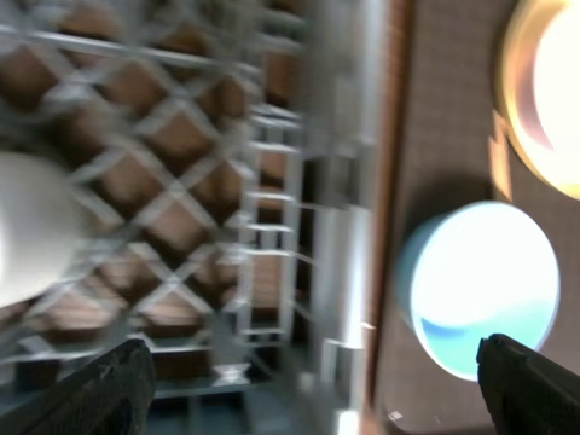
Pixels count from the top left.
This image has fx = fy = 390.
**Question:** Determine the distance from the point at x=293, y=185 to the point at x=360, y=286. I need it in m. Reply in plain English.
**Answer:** My estimate is 0.098 m.

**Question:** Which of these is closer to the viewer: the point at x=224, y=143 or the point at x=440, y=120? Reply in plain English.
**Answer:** the point at x=224, y=143

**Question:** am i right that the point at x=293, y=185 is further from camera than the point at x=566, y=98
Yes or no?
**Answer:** No

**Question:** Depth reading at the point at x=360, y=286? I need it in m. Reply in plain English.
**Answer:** Estimated at 0.179 m.

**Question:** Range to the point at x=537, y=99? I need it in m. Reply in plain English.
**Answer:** 0.285 m or so.

